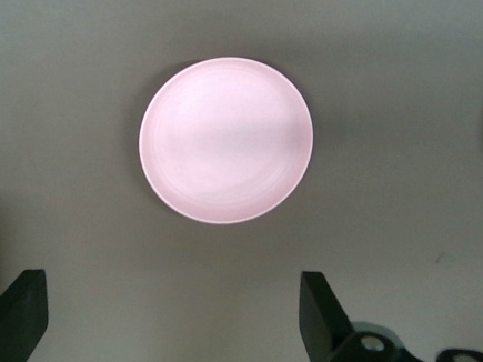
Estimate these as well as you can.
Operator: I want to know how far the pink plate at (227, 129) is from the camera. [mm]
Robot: 503
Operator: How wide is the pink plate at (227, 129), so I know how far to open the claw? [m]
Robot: 0.198
